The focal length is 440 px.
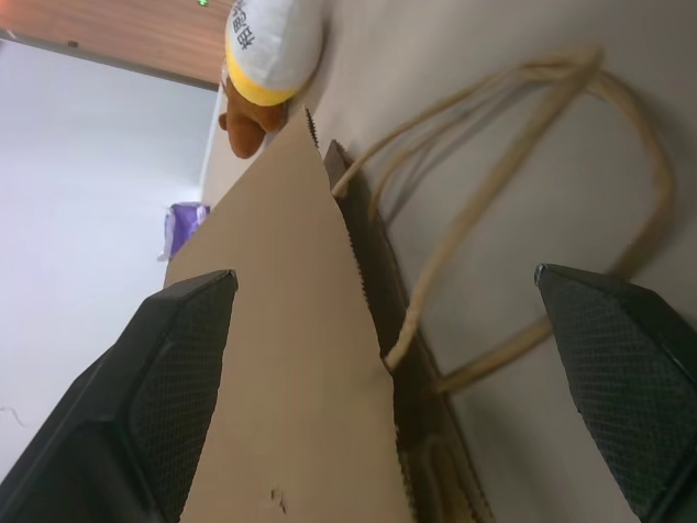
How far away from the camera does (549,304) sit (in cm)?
9.2

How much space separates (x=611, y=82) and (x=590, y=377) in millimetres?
62

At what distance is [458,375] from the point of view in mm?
122

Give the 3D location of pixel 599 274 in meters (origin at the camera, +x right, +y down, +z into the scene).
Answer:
(0.051, 0.003, 0.087)

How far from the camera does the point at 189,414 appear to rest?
0.070 meters

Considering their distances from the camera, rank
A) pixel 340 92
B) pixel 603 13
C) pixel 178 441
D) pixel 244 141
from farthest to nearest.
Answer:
pixel 244 141, pixel 340 92, pixel 603 13, pixel 178 441

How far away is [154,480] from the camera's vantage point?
0.060 m

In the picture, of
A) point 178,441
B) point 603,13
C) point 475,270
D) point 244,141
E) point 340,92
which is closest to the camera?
point 178,441

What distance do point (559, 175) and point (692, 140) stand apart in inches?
1.03

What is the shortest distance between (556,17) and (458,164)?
46mm

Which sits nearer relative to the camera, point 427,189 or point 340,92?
point 427,189

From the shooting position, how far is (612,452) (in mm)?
73

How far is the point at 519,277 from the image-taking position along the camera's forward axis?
0.107m

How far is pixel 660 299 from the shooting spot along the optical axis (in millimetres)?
73

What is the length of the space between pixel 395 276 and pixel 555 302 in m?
0.077

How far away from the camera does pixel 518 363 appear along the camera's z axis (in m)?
0.104

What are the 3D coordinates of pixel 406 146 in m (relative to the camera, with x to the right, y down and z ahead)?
(0.022, -0.044, 0.165)

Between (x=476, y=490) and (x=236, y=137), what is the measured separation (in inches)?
12.72

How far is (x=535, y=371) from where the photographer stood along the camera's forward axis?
99 millimetres

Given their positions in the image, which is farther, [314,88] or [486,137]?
[314,88]

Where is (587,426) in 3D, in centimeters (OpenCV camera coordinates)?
(4.5, 3.1, 8.0)
